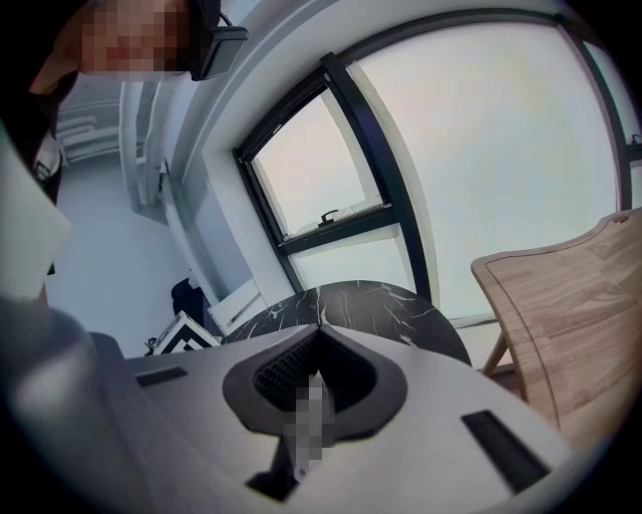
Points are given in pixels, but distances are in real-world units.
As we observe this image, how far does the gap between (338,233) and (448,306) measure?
0.835 metres

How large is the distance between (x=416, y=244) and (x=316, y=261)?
26.53 inches

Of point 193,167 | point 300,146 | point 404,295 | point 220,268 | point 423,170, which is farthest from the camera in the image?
point 220,268

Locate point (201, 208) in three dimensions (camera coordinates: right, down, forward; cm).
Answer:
(-102.4, -38.4, 105.2)

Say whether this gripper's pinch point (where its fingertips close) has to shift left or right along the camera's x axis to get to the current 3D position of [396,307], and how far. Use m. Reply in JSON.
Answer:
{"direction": "right", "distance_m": 0.198}

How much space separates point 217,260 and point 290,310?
3.573 ft

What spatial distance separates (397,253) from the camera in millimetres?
791

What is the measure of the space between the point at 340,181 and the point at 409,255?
1.778 feet

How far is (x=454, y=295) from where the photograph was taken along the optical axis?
0.715m

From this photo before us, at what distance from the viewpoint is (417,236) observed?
0.628 meters

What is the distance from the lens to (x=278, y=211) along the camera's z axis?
110.0 cm

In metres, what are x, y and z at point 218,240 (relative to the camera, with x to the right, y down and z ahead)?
(-0.830, -0.107, 1.066)

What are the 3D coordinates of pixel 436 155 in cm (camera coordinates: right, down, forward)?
(52.3, -45.3, 52.4)

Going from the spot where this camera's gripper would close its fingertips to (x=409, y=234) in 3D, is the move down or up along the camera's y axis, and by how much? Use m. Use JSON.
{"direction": "up", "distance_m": 0.143}

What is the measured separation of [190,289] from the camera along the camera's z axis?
121.9 cm

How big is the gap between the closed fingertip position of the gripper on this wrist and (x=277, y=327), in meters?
0.472

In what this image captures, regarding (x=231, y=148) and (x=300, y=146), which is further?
(x=231, y=148)

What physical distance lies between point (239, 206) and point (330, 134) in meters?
0.759

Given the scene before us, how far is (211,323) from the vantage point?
3.792ft

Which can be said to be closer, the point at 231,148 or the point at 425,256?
the point at 425,256

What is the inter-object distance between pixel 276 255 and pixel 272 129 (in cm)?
88.8

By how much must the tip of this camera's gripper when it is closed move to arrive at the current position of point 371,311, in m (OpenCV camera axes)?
(0.140, 0.104, 0.281)

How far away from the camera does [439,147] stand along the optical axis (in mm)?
501

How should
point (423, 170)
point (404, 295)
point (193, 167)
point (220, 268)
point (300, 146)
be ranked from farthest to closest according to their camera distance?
point (220, 268) > point (193, 167) > point (300, 146) > point (423, 170) > point (404, 295)

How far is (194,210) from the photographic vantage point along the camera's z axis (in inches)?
45.95

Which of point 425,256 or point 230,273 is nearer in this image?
point 425,256

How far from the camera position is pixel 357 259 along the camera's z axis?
92.9 centimetres
